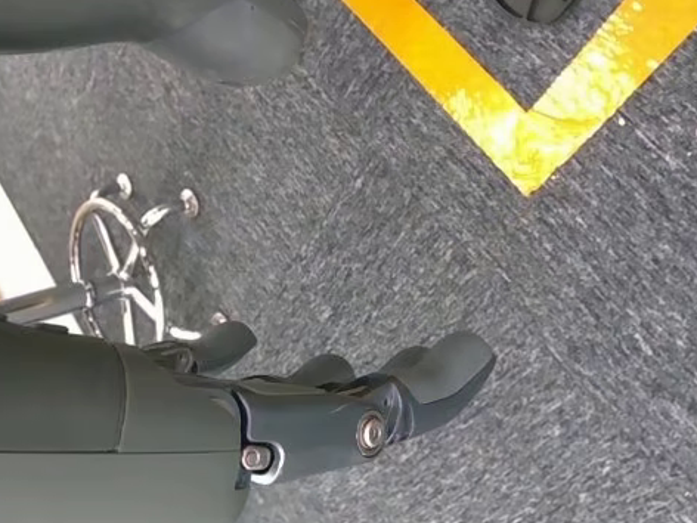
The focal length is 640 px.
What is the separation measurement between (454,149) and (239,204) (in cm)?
37.1

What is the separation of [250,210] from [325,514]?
1.607ft

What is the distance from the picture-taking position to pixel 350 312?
0.858 meters

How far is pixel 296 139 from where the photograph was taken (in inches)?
33.06

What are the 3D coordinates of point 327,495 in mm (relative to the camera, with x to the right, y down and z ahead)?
(-35, 364, 987)

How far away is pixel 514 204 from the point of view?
2.204 ft

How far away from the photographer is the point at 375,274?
814mm

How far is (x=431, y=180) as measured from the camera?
72.5 cm

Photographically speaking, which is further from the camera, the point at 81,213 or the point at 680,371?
the point at 81,213

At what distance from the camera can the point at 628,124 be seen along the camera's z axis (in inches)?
22.94

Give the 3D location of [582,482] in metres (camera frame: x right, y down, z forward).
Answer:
(0.253, 0.240, 0.702)

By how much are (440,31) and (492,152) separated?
0.454 feet

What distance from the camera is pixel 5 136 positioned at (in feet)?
4.616

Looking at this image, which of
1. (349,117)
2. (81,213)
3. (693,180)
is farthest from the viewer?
(81,213)

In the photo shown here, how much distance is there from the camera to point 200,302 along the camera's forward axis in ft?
3.510

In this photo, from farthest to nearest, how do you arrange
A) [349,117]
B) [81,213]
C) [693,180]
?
[81,213] → [349,117] → [693,180]

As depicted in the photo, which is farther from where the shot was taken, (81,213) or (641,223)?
(81,213)

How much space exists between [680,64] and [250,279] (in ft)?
2.092

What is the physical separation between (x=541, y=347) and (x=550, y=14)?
337 mm

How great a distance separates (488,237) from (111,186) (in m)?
0.741

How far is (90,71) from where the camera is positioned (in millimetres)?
1121

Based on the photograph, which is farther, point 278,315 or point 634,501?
point 278,315

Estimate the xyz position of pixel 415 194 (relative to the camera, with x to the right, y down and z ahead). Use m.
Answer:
(0.077, -0.078, 0.745)
